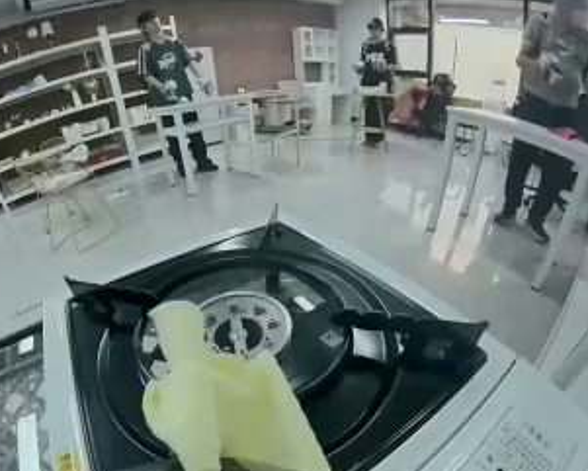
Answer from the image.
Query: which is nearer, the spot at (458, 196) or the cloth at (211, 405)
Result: In the depth comparison of the spot at (458, 196) and the cloth at (211, 405), the closer one is the cloth at (211, 405).
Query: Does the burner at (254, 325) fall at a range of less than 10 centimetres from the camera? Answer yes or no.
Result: No
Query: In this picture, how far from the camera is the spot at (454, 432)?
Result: The spot at (454, 432) is at a depth of 12 centimetres.
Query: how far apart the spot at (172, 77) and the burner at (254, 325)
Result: As the crow flies, the spot at (172, 77) to the burner at (254, 325) is 311 centimetres.
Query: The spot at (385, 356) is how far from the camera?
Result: Looking through the camera, the spot at (385, 356) is about 16 centimetres away.
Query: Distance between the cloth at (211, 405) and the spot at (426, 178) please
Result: Taking depth into account, the cloth at (211, 405) and the spot at (426, 178) are 331 centimetres apart.
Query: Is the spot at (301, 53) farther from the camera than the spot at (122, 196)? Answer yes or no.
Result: Yes
